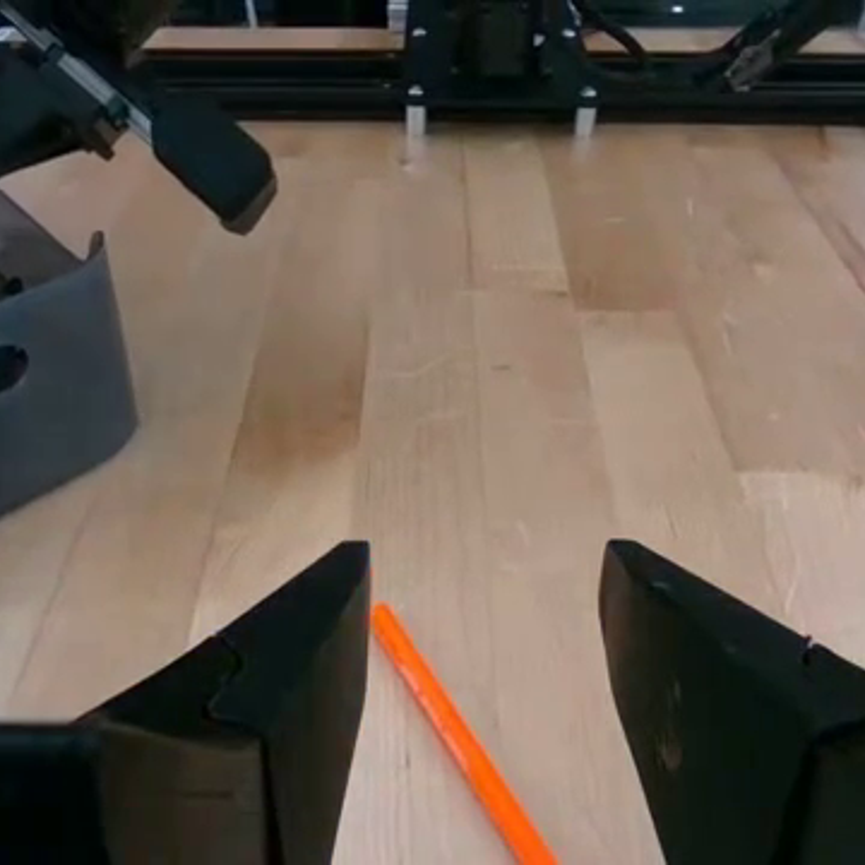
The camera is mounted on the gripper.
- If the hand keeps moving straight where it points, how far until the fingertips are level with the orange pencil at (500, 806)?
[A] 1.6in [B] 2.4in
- B
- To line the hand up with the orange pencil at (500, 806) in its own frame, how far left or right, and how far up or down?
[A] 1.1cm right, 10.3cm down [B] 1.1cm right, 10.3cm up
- A
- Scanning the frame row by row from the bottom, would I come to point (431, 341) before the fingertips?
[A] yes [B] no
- B
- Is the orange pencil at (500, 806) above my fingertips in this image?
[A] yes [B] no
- B
